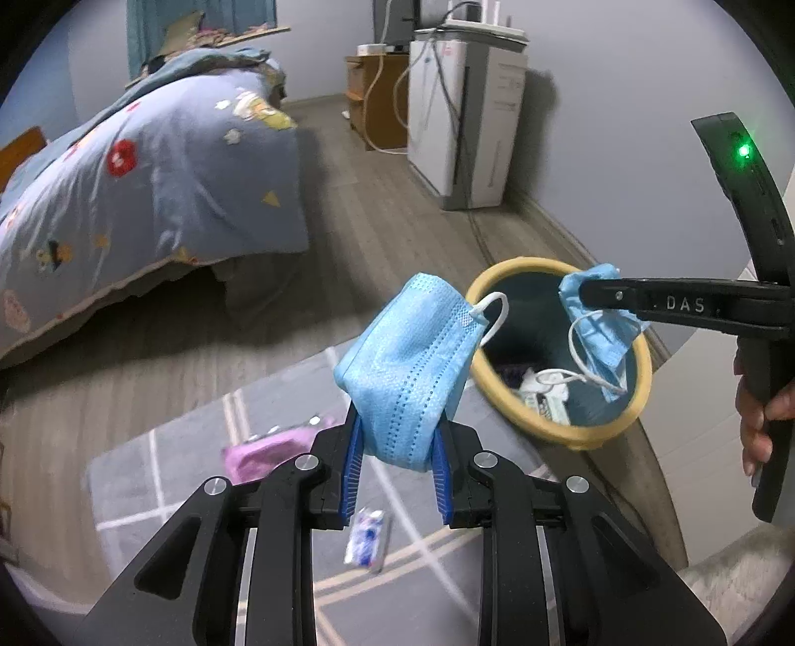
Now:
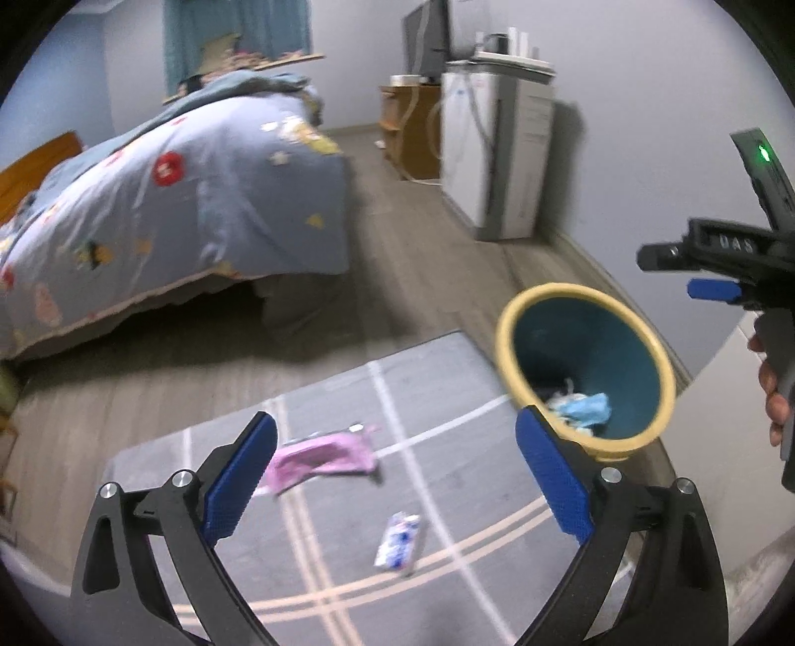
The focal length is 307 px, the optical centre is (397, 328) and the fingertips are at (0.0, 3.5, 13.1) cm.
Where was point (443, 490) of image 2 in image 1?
[407, 483]
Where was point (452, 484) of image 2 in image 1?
[416, 477]
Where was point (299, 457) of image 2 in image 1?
[259, 456]
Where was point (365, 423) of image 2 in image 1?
[323, 415]
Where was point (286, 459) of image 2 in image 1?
[247, 458]
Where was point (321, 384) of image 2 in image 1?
[280, 374]
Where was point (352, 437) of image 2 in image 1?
[310, 431]
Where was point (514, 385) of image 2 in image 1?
[477, 367]
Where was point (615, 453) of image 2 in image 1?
[588, 441]
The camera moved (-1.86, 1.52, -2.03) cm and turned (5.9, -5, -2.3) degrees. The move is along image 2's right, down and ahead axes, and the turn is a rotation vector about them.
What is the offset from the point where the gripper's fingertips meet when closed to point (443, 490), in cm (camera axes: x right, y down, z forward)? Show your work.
Same point in image 1: (407, 483)
Lens distortion: too large to triangulate
Depth by eye ≈ 26.0 cm
Right of the camera ≈ 4.3 cm
Down from the camera ≈ 15.4 cm
From the fingertips = (right, down, depth) − fingertips = (4.3, 15.4, 26.0) − (0.0, 3.5, 13.1) = (4.3, 11.9, 12.9) cm
Would closing now pinch that exact spot? no
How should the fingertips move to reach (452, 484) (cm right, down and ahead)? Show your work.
Same point in image 1: (416, 477)
Lens distortion: too large to triangulate
Depth by eye ≈ 26.3 cm
Right of the camera ≈ 5.2 cm
Down from the camera ≈ 14.9 cm
From the fingertips = (right, down, depth) − fingertips = (5.2, 14.9, 26.3) − (0.0, 3.5, 13.1) = (5.2, 11.4, 13.2) cm
Would closing now pinch that exact spot? no
